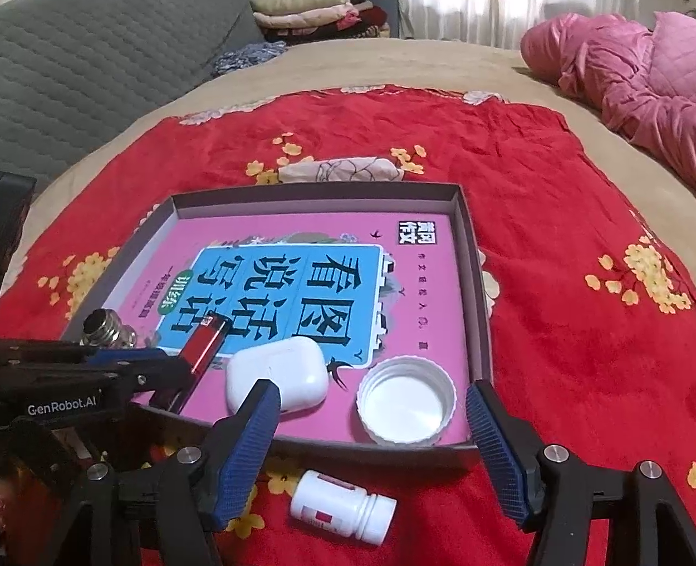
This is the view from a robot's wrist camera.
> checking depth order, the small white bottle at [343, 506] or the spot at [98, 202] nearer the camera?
The small white bottle at [343, 506].
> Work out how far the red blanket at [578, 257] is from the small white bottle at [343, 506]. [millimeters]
Roughly 265 millimeters.
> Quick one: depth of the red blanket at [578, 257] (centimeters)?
Roughly 25.0 centimeters.
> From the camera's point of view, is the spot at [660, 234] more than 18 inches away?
No.
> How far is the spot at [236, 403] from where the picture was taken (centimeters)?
Roughly 16.8 centimeters.
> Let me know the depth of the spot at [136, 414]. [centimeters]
Roughly 17.1 centimeters.
